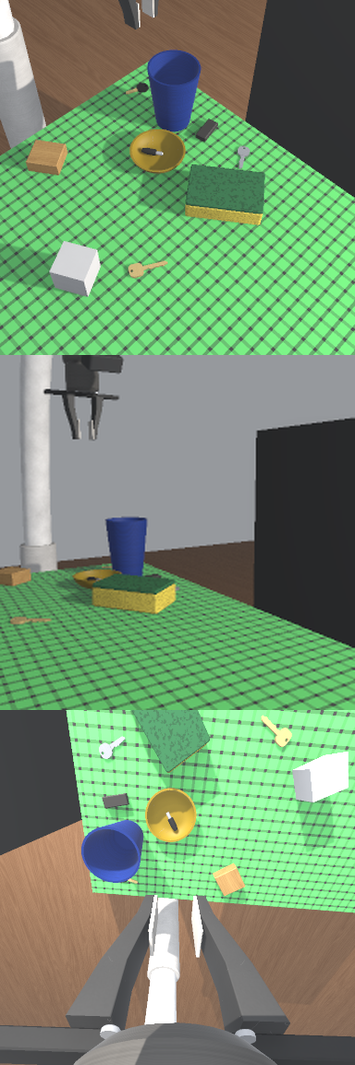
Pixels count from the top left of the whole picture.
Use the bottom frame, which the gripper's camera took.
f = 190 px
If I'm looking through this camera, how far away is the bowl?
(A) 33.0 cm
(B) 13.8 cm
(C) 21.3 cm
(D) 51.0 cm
A
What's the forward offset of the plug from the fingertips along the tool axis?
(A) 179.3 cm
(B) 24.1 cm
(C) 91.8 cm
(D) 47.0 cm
B
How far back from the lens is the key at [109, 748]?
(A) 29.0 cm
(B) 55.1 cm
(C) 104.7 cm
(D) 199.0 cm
A
